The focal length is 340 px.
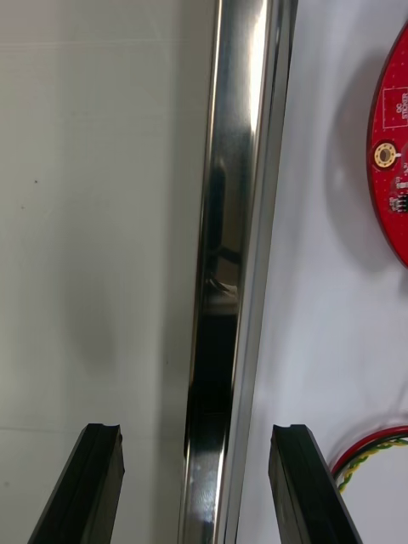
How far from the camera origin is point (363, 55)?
0.093m

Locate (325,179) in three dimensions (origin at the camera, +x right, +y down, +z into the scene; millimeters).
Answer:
(39, -28, 102)

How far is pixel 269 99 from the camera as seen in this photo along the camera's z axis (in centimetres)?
7.2

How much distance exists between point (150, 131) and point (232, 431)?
0.089 metres

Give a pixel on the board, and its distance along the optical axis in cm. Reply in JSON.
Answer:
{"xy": [393, 169], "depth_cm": 8.6}

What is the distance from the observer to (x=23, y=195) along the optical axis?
0.342 ft

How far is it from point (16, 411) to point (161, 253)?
8.2cm

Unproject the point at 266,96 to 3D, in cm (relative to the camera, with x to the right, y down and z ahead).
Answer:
(1.5, -3.8, 7.2)

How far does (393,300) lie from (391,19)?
82 millimetres

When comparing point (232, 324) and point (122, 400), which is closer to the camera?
point (232, 324)

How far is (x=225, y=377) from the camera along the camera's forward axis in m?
0.086

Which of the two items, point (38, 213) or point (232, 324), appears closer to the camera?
point (232, 324)

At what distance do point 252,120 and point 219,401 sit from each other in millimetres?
68

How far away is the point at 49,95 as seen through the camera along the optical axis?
0.320 ft

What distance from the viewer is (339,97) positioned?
0.096 m

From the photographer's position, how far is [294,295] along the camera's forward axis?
4.35 inches

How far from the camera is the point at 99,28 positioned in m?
0.093
